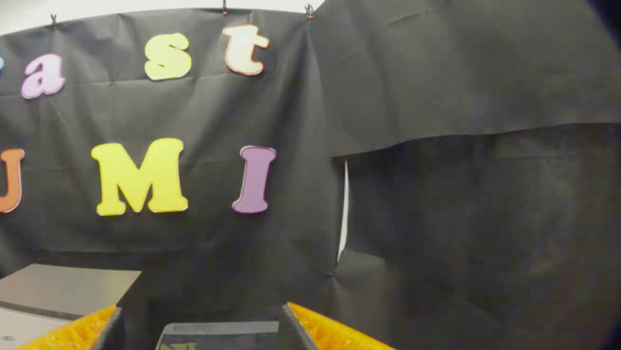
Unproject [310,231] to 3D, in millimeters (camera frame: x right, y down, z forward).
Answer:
(6, 246, 1171)

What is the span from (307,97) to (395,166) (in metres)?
0.490

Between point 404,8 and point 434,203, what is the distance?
57.5cm

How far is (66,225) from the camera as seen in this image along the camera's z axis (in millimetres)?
849

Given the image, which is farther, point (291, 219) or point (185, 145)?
point (291, 219)

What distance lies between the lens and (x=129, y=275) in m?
0.665

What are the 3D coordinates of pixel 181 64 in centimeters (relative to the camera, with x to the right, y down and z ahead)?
(-45.8, -49.5, 101.8)

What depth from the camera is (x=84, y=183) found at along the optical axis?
34.36 inches

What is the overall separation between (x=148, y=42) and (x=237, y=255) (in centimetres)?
104.5

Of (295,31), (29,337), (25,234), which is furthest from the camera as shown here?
(295,31)

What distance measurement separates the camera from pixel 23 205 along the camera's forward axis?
0.767 metres

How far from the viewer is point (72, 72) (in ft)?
2.758

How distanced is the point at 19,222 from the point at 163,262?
0.641 metres

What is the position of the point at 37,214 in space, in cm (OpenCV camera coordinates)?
(-100.8, 16.3, 79.5)

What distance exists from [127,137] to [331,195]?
2.613 feet

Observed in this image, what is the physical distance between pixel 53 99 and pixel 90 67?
208 mm

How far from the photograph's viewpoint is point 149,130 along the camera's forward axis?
0.972 metres

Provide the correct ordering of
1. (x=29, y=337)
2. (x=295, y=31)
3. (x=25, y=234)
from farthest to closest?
(x=295, y=31) → (x=25, y=234) → (x=29, y=337)

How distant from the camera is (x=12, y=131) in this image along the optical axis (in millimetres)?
741

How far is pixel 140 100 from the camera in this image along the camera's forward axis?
0.958 meters

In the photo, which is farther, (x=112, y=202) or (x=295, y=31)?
(x=295, y=31)

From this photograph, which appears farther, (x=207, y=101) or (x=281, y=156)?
(x=281, y=156)

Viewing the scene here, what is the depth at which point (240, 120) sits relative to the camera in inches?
43.59
